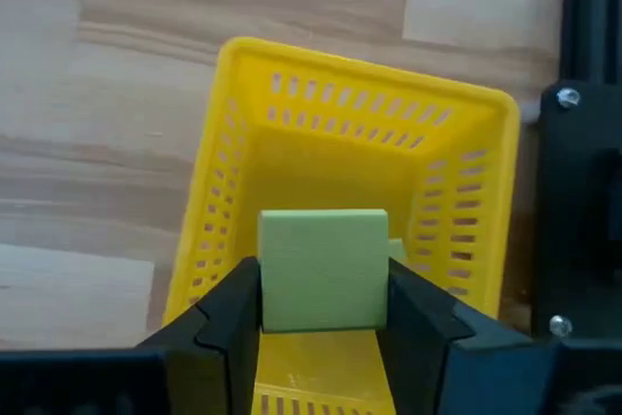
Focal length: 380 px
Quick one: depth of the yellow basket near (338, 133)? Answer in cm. 18.5 centimeters.
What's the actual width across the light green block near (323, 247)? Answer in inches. 1.2 inches.
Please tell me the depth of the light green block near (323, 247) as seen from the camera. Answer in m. 0.091 meters.
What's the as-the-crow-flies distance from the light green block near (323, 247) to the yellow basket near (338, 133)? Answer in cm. 10.7 centimeters.
